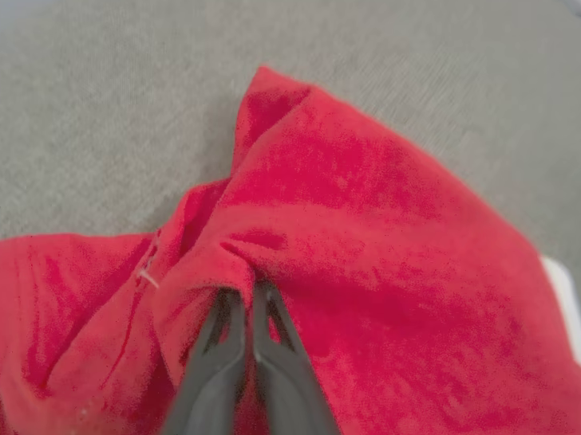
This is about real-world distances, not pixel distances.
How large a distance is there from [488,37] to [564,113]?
92 mm

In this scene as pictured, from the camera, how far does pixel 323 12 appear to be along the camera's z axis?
308mm

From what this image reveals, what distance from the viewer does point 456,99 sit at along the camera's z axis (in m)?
0.301

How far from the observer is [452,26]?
35.3 cm

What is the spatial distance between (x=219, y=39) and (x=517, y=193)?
8.82 inches

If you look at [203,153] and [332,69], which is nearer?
[203,153]

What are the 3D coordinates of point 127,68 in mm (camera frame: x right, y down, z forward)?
(-99, -91, 232)

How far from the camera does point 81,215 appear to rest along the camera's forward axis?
0.178 metres

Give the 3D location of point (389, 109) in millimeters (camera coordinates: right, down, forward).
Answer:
(65, -72, 271)

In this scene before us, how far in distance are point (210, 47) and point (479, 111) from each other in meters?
0.199

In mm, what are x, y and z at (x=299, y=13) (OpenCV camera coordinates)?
(6, -153, 300)

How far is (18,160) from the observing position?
0.185 m

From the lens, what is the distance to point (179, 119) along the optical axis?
22.0 centimetres

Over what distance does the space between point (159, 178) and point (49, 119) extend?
7.0cm

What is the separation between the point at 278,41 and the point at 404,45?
105mm

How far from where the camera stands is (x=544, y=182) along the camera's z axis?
290 millimetres

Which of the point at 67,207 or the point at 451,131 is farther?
the point at 451,131

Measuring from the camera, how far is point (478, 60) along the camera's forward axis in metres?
0.338

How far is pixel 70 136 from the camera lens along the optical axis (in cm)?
19.8

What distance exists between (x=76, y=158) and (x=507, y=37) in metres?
0.381
